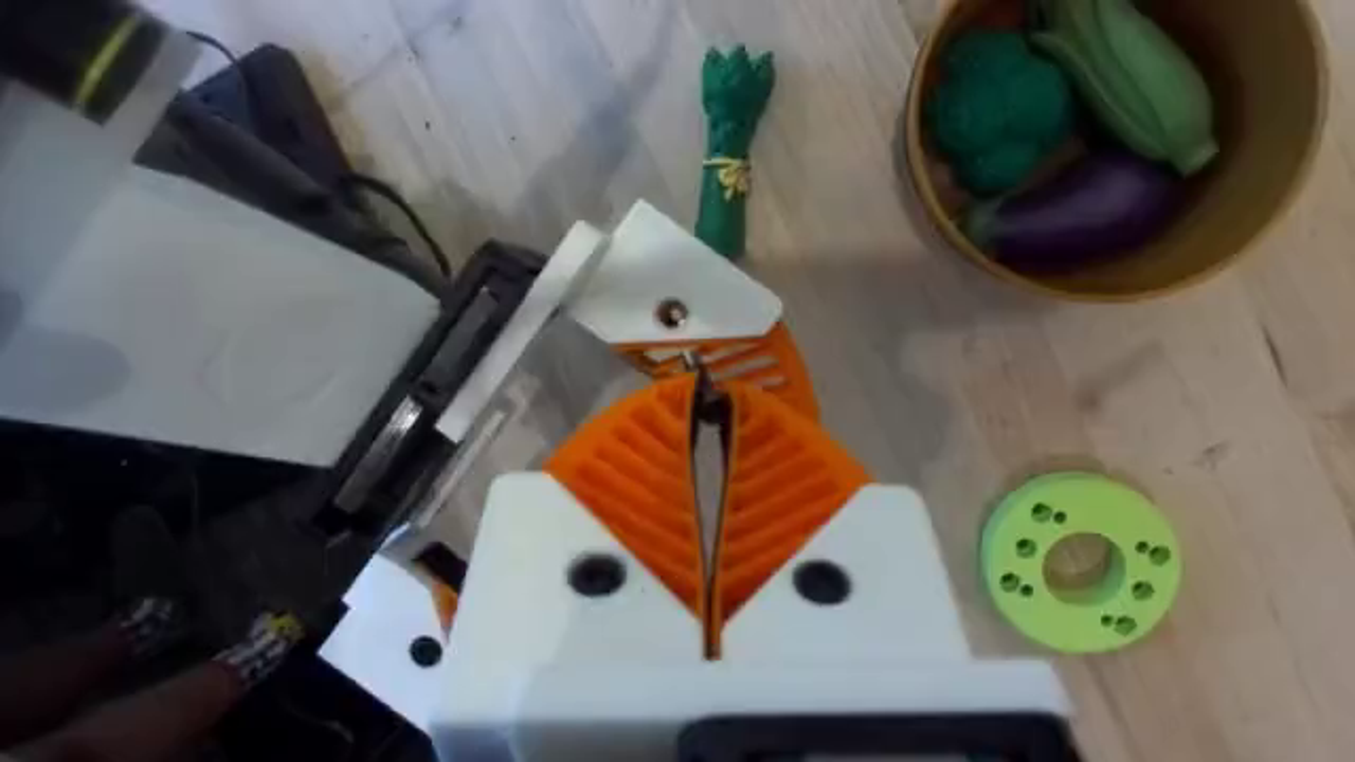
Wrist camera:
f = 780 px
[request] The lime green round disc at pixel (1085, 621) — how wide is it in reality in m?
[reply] About 0.089m
